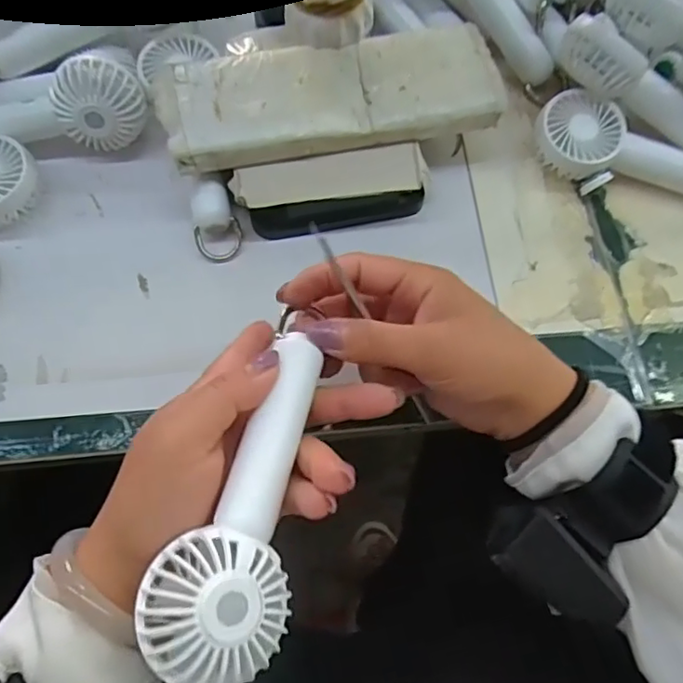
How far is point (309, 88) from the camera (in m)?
0.372
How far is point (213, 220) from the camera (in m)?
0.369
